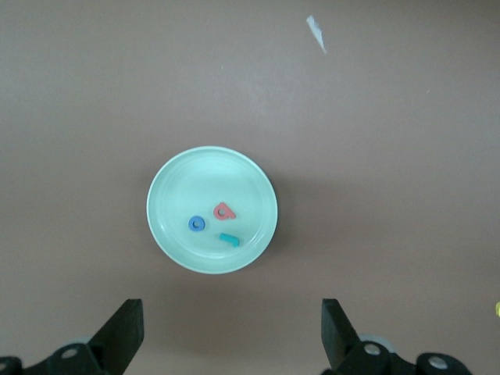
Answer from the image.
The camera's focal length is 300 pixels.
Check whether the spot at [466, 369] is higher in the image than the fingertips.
no
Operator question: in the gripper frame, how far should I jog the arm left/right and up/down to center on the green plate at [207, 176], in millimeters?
left 60 / up 58
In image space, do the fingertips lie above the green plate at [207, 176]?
no
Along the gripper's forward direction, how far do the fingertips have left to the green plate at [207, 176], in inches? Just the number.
12.3
